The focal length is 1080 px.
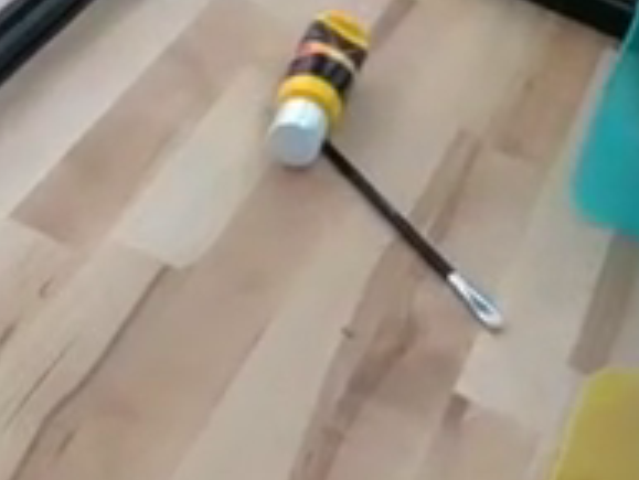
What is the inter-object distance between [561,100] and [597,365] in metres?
0.20

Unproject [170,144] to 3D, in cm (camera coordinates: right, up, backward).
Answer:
(-7.5, 4.7, -55.6)

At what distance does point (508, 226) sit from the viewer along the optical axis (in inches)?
22.18

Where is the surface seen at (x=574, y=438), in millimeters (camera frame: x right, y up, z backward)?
(107, -83, -441)

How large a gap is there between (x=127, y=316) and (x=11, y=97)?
151 millimetres

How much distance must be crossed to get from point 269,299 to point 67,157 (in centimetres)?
12.7

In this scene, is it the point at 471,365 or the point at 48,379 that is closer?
the point at 48,379

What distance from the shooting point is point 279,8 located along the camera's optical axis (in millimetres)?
655

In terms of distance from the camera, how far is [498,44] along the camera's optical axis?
0.67 meters

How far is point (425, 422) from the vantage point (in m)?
0.47

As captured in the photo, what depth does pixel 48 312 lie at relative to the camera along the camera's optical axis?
0.47m

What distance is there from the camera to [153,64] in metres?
0.60

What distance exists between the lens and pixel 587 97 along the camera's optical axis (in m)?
0.65

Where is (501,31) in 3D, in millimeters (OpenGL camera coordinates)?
(113, 127, -684)

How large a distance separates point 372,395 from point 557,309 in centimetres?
11.6

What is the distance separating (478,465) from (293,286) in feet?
0.40

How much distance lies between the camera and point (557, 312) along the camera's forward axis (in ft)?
1.73

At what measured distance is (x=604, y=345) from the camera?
518mm

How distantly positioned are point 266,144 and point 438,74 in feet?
0.42
